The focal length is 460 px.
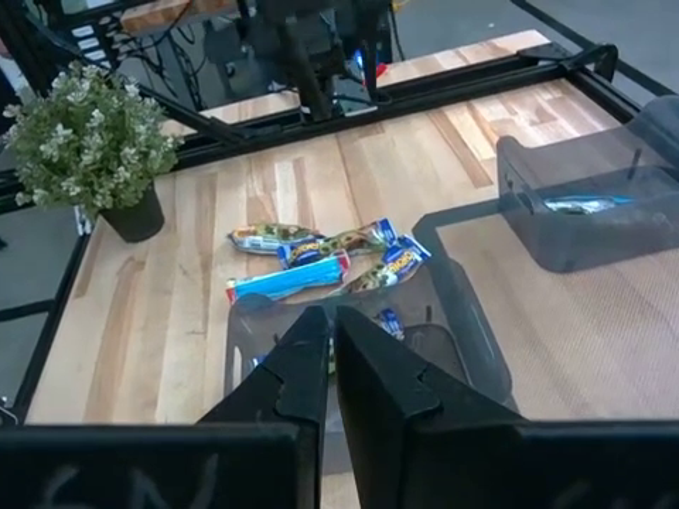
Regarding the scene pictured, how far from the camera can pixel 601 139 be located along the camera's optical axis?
51.3cm

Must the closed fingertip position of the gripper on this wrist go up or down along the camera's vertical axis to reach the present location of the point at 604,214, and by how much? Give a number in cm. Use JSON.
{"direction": "up", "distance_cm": 5.2}

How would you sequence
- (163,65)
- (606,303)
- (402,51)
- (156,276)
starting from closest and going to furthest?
(606,303) < (156,276) < (163,65) < (402,51)

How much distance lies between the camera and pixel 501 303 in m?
0.446

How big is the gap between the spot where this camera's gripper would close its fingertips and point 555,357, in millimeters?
348

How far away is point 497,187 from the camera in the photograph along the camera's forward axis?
0.562 m

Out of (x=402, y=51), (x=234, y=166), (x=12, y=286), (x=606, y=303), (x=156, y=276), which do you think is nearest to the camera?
(x=606, y=303)

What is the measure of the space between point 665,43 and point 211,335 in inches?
110.37

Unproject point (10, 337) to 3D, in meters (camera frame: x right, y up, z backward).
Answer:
(-1.262, -0.319, -1.643)

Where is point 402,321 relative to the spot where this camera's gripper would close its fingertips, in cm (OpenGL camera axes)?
(5.8, -4.6, -33.4)

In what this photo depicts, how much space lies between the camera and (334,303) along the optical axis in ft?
1.477

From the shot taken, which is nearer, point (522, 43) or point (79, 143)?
point (79, 143)

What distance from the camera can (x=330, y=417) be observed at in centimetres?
38.6

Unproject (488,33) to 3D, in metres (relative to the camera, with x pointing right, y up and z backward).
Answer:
(0.884, 1.325, -2.832)

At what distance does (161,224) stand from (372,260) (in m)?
0.298

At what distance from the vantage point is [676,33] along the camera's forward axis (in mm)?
2436

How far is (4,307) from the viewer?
177.2cm

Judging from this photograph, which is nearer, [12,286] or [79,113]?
[79,113]

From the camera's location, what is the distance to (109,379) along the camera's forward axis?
44.6cm

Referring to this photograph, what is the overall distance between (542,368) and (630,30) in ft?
9.307

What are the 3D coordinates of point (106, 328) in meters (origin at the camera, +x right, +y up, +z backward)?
(-0.262, -0.084, -0.495)

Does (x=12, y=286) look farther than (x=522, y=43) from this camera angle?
Yes

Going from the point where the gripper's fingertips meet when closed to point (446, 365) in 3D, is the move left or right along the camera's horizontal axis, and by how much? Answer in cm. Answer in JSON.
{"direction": "right", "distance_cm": 9.1}

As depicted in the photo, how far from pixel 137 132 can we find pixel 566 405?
1.583 ft

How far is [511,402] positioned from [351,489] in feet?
0.470

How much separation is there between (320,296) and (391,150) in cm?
27.2

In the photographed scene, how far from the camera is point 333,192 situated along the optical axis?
0.606 m
